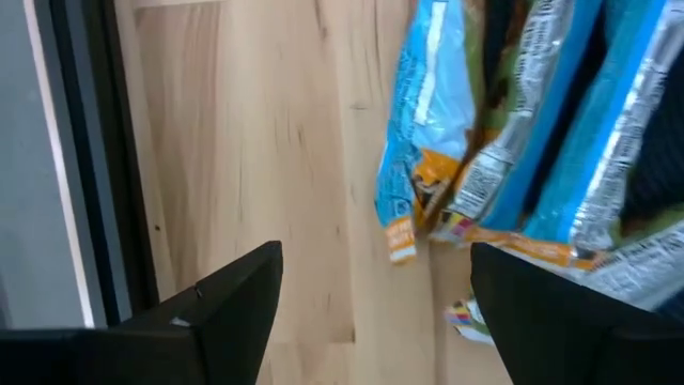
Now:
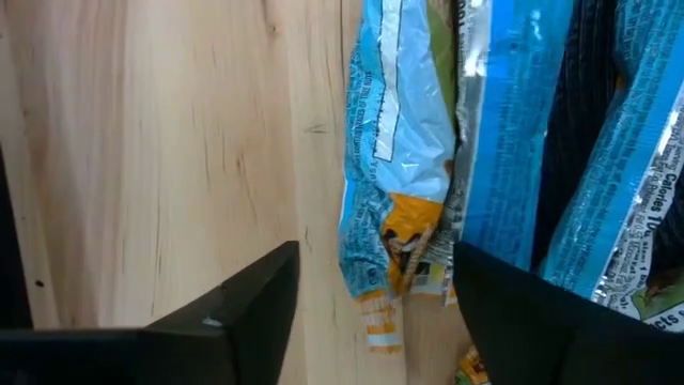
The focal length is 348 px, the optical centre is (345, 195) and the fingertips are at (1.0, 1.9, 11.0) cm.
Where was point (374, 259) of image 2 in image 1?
[403, 196]
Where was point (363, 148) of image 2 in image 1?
[405, 115]
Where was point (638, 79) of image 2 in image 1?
[612, 51]
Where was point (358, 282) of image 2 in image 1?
[388, 213]
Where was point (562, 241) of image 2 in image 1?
[552, 182]
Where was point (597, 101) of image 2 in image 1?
[588, 76]
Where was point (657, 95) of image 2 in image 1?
[626, 65]
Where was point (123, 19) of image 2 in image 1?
[216, 32]
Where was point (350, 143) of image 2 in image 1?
[394, 111]
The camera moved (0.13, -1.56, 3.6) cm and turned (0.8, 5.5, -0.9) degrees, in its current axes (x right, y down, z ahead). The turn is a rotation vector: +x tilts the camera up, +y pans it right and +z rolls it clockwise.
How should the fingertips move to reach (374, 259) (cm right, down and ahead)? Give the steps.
In image 1: (403, 196)
Lens distortion: small
Corrected for the turn = (403, 196) rotated by (-0.8, -5.5, 0.9) degrees = (369, 201)
Parallax in y = 201 - 259 = -58 px
Pixels from centre = 201 - 195 = 6 px
Depth = (focal length * move down - pixels from centre * move ahead) / parallax = (348 * (-1.56) - 6 * 3.6) / (-58) = (-542.88 - 21.6) / (-58) = -564.48 / (-58) = 9.7 cm
Right of the camera = (x - centre x) * depth / focal length = (374 - 345) * 9.7 / 348 = 0.8 cm
Down from the camera = (y - centre y) * depth / focal length = (259 - 195) * 9.7 / 348 = 1.8 cm
Offset = (right, down, depth) - fingertips = (0.8, 1.8, 9.7) - (1.0, 1.9, 11.0) = (-0.2, -0.1, -1.3) cm
Between the fingers? yes
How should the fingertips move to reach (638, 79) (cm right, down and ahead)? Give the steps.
In image 1: (612, 51)
Lens distortion: small
Corrected for the turn = (612, 51) rotated by (-0.8, -5.5, 0.9) degrees = (563, 69)
Parallax in x = 563 - 638 = -75 px
Pixels from centre = 563 - 345 = 218 px
Depth = (focal length * move right - pixels from centre * move ahead) / parallax = (348 * 0.13 - 218 * 3.6) / (-75) = (45.24 - 784.8) / (-75) = -739.56 / (-75) = 9.9 cm
Right of the camera ≈ 8.5 cm
Down from the camera ≈ -3.3 cm
Offset = (right, down, depth) - fingertips = (8.5, -3.3, 9.9) - (1.0, 1.9, 11.0) = (7.5, -5.2, -1.1) cm
Between the fingers? no
